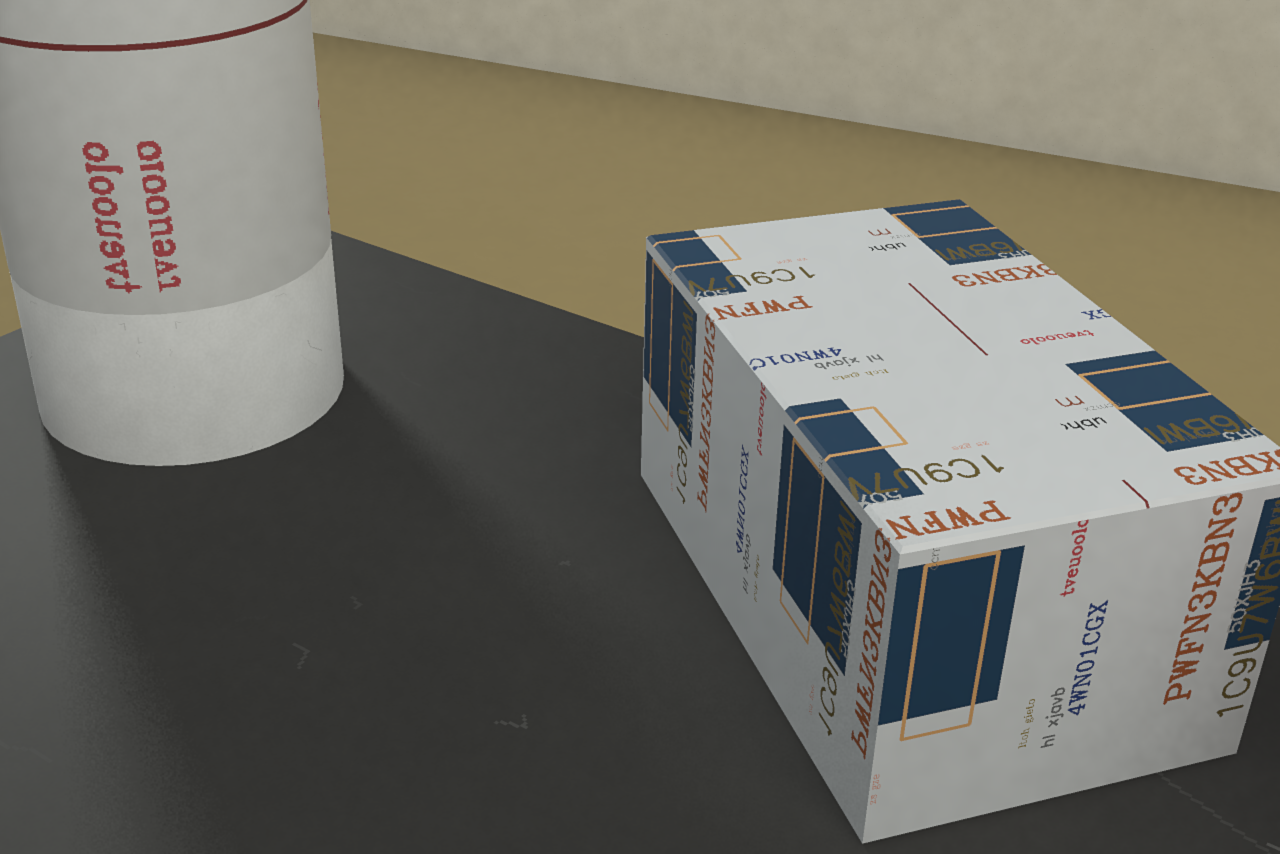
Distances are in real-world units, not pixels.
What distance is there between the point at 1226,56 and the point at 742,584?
2.849 meters

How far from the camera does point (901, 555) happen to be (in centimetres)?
23.3

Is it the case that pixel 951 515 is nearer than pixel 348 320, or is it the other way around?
pixel 951 515

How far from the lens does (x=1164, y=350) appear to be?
7.720ft

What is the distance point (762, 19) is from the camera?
3.190 meters

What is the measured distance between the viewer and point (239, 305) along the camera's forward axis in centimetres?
35.1

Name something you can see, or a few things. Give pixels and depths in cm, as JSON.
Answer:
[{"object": "box", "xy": [954, 510], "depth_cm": 24.1}]

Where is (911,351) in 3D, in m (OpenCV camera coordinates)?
(0.051, -0.014, 0.287)

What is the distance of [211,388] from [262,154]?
0.057 metres

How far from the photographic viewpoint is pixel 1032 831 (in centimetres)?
26.8

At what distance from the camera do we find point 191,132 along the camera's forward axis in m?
0.326

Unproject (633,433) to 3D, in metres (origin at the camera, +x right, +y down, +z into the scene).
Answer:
(-0.002, 0.002, 0.381)

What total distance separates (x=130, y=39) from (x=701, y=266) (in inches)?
4.93

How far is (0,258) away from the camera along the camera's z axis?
2558mm

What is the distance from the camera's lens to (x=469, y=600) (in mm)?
321

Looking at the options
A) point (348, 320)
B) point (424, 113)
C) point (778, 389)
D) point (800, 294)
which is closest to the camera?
point (778, 389)

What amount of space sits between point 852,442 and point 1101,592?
1.86 inches

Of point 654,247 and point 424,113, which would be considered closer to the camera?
point 654,247
